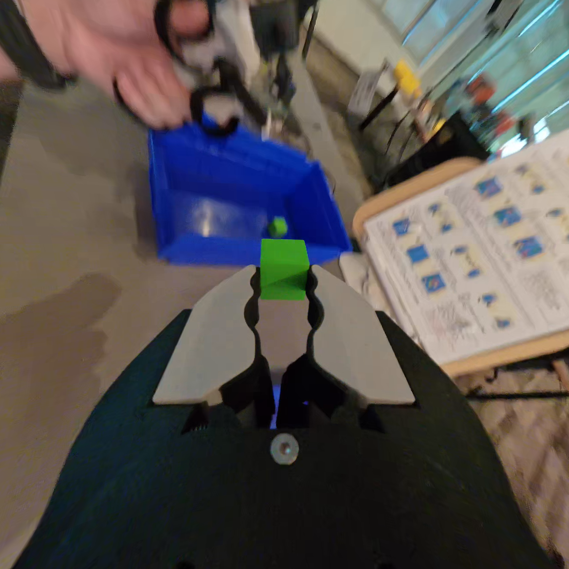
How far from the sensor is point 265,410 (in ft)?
1.022

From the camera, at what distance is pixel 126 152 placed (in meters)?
0.360

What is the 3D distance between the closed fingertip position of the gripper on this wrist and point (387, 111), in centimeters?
626.1

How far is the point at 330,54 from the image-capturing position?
4.176 m

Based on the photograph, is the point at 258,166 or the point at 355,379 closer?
the point at 355,379

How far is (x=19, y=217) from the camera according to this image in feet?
0.843

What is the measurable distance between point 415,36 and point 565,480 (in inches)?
275.08

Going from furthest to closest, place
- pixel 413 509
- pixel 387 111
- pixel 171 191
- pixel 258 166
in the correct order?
pixel 387 111
pixel 258 166
pixel 171 191
pixel 413 509

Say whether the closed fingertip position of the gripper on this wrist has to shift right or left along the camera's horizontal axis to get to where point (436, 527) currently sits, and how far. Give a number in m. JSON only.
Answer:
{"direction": "right", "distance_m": 0.026}

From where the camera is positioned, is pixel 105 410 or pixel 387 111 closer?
pixel 105 410

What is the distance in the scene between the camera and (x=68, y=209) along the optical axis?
0.286 m

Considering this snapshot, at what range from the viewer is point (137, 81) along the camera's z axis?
0.673 ft

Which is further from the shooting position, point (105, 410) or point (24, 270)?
point (24, 270)

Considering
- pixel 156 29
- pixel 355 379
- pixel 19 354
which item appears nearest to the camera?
pixel 355 379

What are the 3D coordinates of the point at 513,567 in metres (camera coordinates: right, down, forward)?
(0.035, 0.044, 0.037)

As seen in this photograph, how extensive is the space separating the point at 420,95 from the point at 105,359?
381.1 cm

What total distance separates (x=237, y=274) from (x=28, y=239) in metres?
0.288

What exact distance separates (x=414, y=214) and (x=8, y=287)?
0.559 m

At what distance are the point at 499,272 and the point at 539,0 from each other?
22.775 feet

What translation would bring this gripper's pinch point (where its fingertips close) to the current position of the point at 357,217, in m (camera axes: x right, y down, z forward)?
(0.145, -0.125, 0.326)

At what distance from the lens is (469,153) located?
158.1cm

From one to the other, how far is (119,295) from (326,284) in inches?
10.78

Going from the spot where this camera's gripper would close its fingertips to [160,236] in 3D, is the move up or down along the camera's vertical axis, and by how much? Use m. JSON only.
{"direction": "up", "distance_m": 0.051}

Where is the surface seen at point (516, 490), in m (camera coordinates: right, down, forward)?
(1.896, 1.678, 1.949)

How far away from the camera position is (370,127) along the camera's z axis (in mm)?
3725

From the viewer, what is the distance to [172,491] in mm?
44

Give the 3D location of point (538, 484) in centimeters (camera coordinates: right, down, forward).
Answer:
(232.9, 183.4, 219.3)
